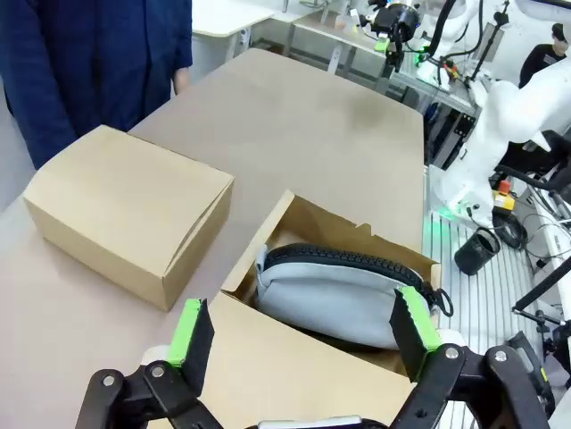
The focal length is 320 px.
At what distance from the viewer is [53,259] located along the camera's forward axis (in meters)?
0.36

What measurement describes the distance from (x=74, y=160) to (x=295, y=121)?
0.50m

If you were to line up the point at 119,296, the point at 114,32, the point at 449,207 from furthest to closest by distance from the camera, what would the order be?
1. the point at 449,207
2. the point at 114,32
3. the point at 119,296

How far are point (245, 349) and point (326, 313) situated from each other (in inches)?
4.16

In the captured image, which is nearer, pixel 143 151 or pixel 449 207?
pixel 143 151

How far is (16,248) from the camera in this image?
0.35 m

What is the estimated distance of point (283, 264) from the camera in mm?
345

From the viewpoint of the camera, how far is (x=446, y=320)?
650 mm

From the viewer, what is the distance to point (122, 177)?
0.37 m

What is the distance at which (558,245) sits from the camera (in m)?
0.83

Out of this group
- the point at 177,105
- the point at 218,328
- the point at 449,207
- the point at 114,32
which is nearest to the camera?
the point at 218,328

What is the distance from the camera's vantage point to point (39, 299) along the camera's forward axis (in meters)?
0.32

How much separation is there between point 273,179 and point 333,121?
29.3cm

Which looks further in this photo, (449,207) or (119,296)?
(449,207)

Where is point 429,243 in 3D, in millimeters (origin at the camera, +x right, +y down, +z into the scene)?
(384, 65, 804)

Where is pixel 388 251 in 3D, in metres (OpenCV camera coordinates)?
(0.149, 0.047, 0.450)

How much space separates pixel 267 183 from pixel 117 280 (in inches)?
11.95

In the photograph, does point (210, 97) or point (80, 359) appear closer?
point (80, 359)

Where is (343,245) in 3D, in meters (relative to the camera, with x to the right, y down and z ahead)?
(0.086, 0.039, 0.477)

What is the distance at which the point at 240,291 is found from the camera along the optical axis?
35.2 centimetres

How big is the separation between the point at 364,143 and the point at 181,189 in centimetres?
50.4

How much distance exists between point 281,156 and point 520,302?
67.8 cm

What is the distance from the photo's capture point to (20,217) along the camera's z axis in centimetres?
37.8
